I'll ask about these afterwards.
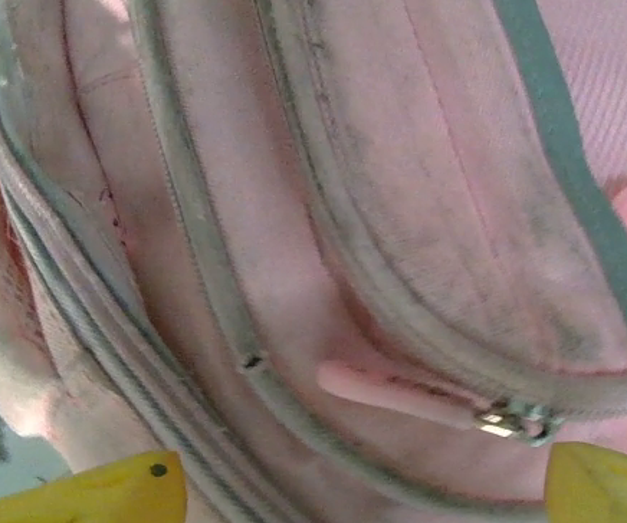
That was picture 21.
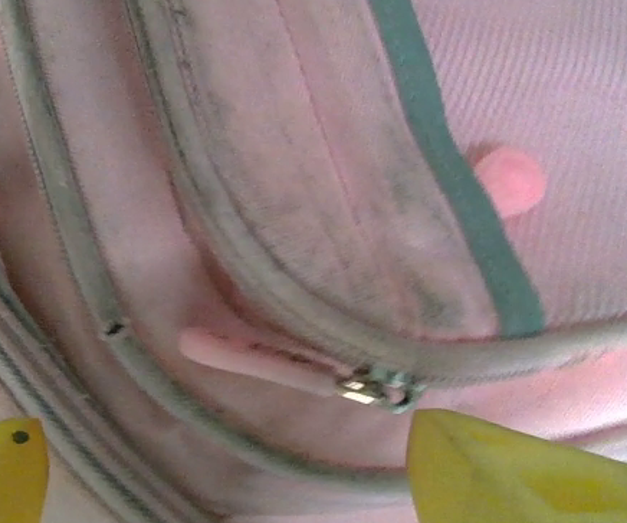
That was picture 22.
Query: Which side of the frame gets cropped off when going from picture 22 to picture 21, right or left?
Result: Right
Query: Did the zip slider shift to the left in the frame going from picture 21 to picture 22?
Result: Yes
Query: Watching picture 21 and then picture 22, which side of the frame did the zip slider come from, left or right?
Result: Right
